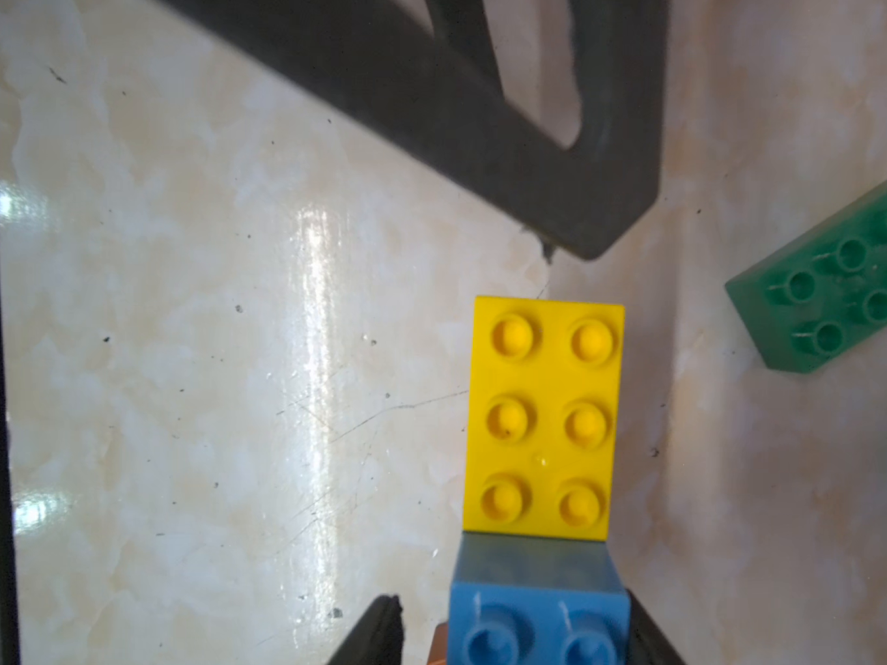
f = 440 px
Q: Suppose the yellow brick at 543,412 gets carried past the loose green brick at 860,265 to its far side. Would it go left or right across the image?
A: right
Q: To find the loose green brick at 860,265 in a copy of this photo rotated 180 degrees, should you look on the right or left?
A: left
